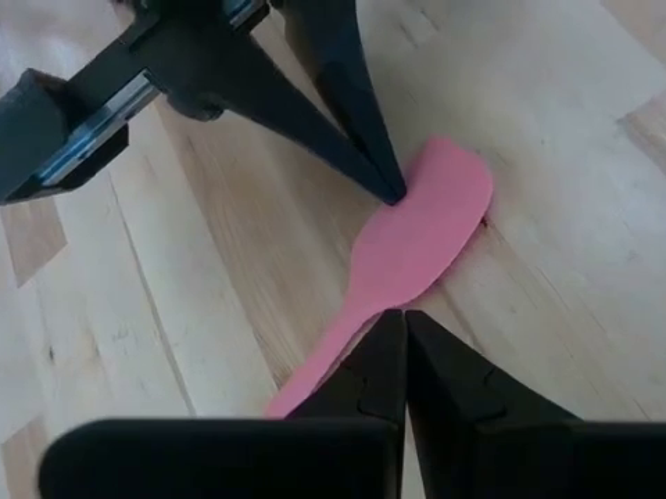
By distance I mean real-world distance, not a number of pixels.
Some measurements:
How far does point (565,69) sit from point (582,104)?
approximately 0.6 inches

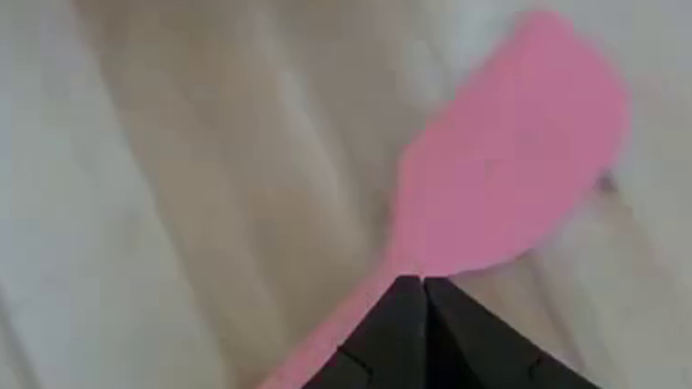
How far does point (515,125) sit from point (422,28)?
approximately 1.3 inches

